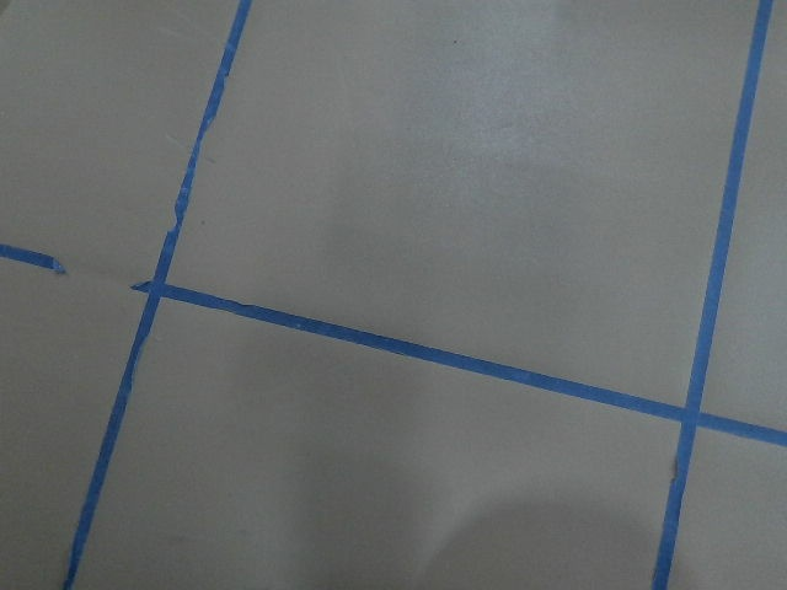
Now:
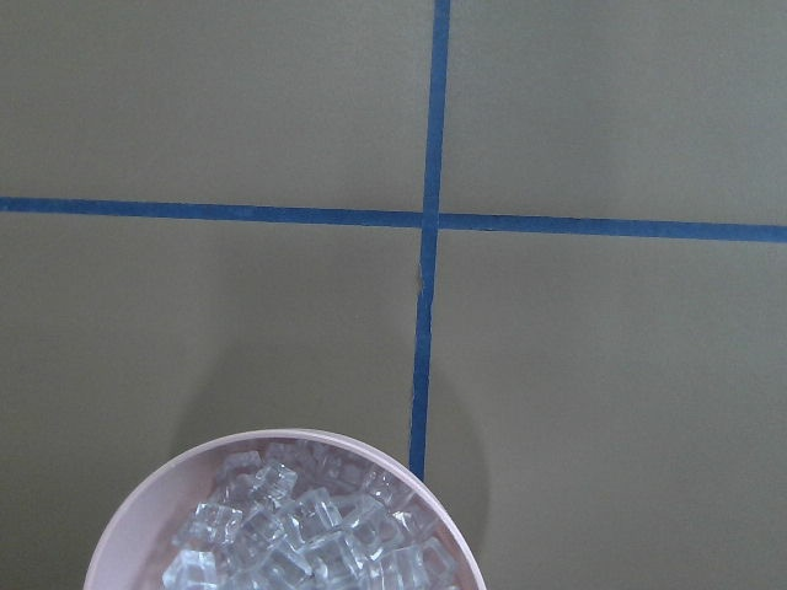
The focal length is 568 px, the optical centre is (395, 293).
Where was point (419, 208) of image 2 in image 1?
[681, 403]
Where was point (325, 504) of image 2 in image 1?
out of view
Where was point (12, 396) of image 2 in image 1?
[269, 502]
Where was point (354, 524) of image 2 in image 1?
out of view
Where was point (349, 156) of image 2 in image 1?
[625, 344]
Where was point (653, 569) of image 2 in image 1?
out of view
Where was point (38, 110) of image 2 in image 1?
[344, 243]
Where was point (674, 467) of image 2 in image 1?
out of view
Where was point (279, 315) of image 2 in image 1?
[539, 476]
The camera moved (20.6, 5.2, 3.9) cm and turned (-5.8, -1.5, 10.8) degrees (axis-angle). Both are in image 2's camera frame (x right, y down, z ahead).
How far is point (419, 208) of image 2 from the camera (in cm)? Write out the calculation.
In image 1: (681, 403)
Lens distortion: small
With the camera's turn undone = (681, 403) rotated by (5.8, 1.5, -10.8) degrees = (707, 289)
Disparity in x = 707 − 419 = 288 px
Pixels from centre = 707 − 395 = 312 px
Depth = (focal length × move right − pixels from centre × move ahead) / disparity = (568 × 20.6 − 312 × 3.9) / 288 = (11700.8 − 1216.8) / 288 = 10484 / 288 = 36.4 cm
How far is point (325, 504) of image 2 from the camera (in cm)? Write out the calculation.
In image 1: out of view, so can't triangulate
Depth by eye ≈ 30.4 cm
